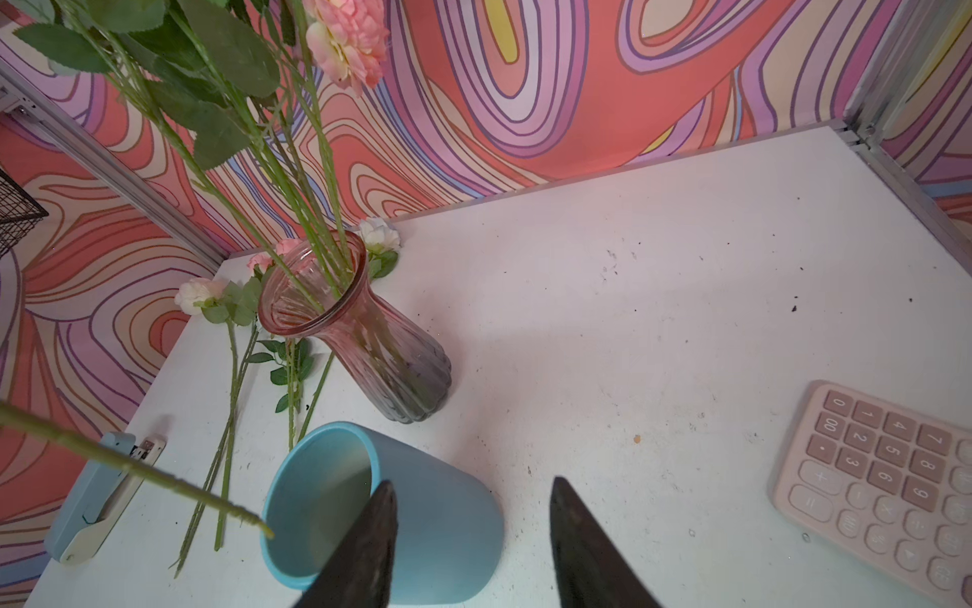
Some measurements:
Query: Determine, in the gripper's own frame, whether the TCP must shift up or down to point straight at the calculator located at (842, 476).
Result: down
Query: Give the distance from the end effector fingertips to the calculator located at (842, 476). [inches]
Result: 13.6
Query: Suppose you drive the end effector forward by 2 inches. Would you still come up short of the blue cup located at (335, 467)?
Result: Yes
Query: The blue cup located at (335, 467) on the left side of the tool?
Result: Yes
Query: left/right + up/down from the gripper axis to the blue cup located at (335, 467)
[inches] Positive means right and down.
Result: (-3.5, 3.9)
